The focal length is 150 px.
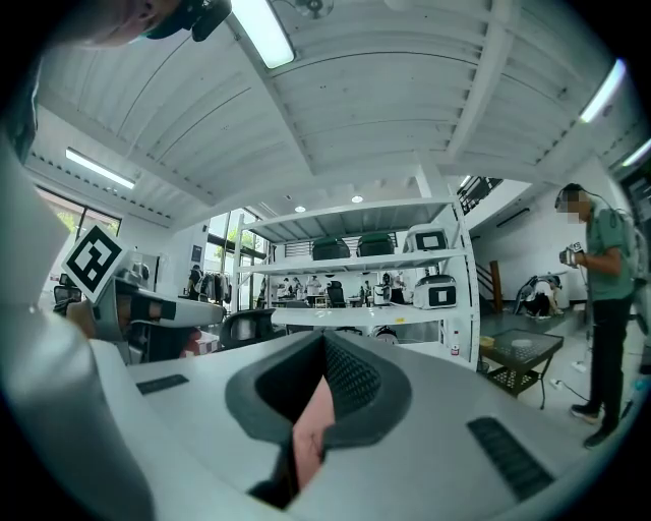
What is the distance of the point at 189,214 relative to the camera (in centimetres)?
261.3

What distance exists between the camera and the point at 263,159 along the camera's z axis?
5.774ft

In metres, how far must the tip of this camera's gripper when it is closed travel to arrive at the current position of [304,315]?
1.164

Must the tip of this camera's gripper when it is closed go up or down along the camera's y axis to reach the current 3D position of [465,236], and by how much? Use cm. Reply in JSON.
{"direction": "up", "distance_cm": 20.4}

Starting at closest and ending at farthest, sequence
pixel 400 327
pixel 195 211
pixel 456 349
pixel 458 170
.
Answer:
pixel 456 349, pixel 458 170, pixel 195 211, pixel 400 327

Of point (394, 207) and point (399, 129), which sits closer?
point (394, 207)

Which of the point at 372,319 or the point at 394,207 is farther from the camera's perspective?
the point at 394,207

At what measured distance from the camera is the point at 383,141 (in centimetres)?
152.9

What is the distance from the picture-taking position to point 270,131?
136.4cm

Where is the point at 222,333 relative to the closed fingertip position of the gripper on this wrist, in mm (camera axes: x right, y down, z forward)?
(-456, 284, 457)

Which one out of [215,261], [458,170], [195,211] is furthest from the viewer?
[215,261]

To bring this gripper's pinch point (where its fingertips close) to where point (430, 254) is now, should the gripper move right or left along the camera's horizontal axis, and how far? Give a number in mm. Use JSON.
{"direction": "right", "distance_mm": 720}

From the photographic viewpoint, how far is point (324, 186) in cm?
201.3

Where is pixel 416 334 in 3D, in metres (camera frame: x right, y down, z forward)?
(1.970, 1.689, 2.886)

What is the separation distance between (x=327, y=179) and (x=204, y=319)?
204.0cm

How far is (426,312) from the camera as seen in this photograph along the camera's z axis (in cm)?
91.2

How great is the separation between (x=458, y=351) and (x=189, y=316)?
1490 mm

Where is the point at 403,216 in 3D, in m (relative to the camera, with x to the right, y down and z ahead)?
(0.678, -0.365, 1.255)

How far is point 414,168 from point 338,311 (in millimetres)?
1896

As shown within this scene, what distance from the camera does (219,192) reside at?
2.315 m

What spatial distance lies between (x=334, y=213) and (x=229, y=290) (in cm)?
488.9

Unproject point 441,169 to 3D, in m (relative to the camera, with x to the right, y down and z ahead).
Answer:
(1.460, -1.116, 1.517)

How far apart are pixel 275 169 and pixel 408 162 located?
5.897 feet

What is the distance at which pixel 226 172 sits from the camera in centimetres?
187.9

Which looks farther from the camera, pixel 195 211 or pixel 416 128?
pixel 195 211

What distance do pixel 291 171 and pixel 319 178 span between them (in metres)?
0.489

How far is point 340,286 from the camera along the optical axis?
10.875 feet
